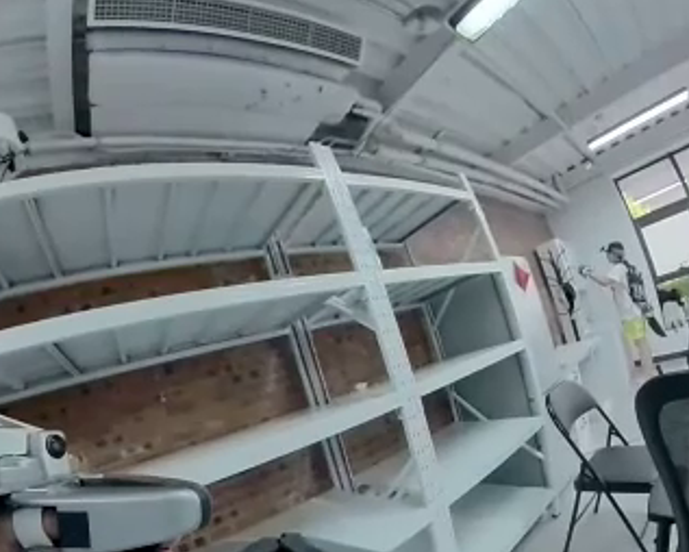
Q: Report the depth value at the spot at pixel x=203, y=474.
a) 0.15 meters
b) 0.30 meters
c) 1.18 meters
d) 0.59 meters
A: d) 0.59 meters
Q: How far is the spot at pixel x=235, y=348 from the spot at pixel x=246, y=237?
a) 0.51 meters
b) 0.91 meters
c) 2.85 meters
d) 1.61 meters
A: a) 0.51 meters
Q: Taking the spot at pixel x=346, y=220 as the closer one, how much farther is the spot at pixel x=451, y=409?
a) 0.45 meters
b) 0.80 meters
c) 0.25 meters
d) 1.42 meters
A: b) 0.80 meters
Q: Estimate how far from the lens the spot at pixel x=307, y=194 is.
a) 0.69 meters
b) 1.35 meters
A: b) 1.35 meters
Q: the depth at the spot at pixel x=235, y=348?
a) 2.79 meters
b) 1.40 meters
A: b) 1.40 meters
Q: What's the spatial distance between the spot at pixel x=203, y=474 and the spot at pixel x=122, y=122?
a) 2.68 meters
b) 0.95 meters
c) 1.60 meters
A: c) 1.60 meters
